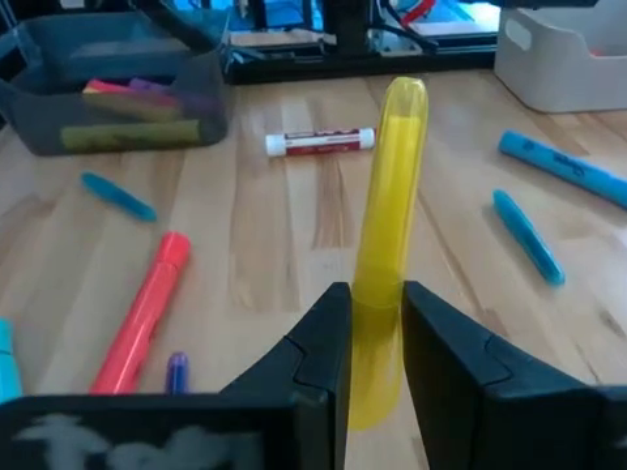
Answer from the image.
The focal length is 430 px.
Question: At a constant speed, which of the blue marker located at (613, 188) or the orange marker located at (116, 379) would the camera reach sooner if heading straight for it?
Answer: the orange marker

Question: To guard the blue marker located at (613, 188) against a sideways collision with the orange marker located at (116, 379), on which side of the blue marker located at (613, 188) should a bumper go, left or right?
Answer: left

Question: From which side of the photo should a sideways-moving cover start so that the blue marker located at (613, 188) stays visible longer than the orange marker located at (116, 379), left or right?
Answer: left

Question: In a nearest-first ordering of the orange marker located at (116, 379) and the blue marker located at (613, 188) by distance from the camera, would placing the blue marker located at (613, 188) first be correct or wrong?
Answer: wrong

